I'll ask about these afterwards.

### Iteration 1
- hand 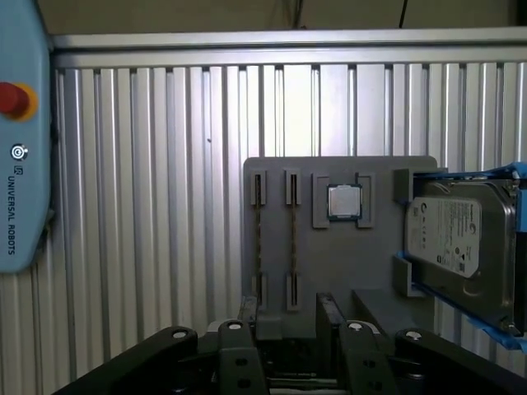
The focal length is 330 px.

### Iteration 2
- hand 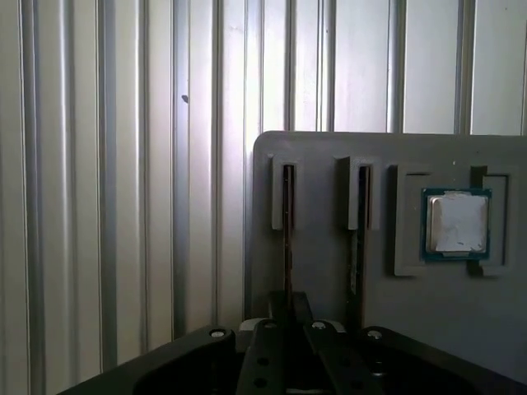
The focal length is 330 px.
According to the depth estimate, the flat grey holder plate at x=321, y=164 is 17.0 centimeters from the camera.
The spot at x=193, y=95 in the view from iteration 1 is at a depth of 35.2 centimeters.
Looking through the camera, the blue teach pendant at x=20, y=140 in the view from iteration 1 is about 31.9 centimeters away.
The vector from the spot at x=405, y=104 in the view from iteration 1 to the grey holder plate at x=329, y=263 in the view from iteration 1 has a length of 19.0 centimeters.
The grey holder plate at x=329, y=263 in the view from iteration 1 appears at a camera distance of 35.0 centimeters.
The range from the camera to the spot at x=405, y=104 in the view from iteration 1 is 34.8 centimeters.
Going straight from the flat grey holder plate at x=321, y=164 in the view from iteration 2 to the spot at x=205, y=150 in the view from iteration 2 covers 6.3 centimeters.
